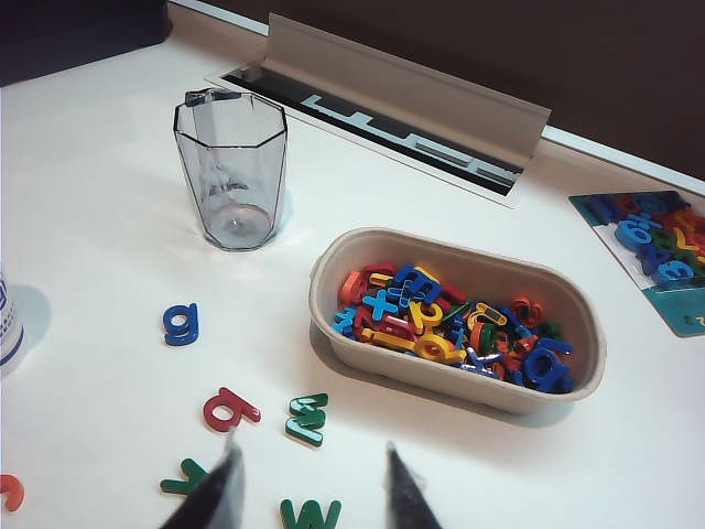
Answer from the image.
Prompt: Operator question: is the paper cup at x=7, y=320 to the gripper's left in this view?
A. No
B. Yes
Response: B

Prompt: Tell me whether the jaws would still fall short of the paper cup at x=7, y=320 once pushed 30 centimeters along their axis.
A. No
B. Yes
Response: A

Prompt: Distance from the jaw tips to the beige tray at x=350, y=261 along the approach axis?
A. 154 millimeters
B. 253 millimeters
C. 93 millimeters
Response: B

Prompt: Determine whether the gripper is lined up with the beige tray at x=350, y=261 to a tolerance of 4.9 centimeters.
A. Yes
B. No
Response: B

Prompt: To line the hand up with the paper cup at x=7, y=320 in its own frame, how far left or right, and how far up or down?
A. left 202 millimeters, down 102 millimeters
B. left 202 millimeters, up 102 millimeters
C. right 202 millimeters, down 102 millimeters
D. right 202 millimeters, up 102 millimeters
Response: A

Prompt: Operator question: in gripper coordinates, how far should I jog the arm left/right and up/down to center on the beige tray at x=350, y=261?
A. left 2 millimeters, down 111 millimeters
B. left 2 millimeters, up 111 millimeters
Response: A

